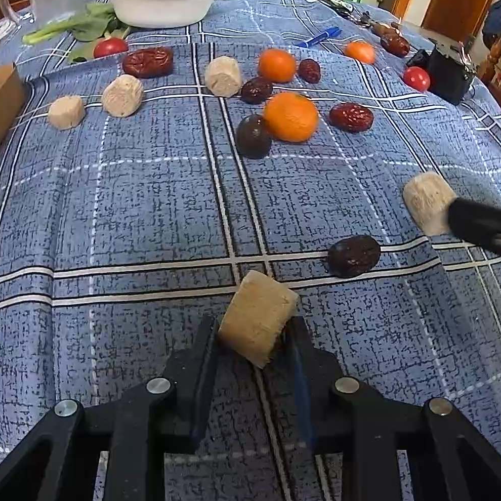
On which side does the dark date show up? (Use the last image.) right
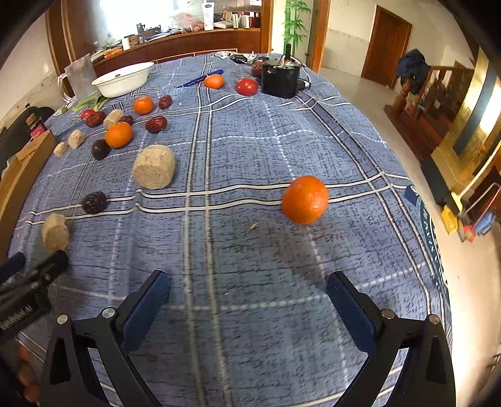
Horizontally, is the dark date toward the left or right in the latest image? left
